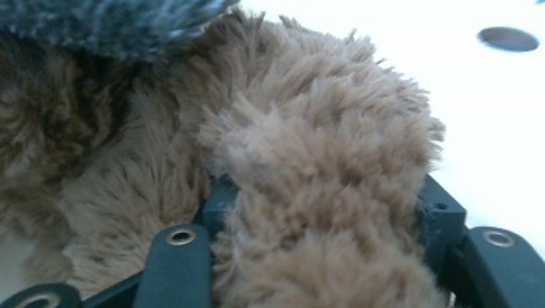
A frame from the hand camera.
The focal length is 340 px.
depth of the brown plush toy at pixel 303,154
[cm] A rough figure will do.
Estimated at 8 cm.
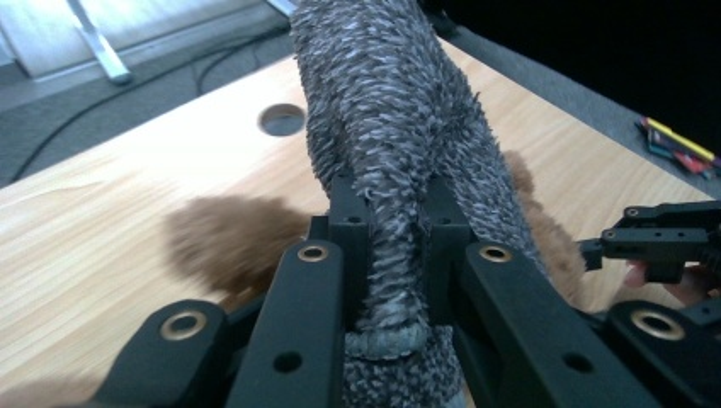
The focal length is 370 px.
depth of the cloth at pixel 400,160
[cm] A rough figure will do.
Estimated at 10 cm.
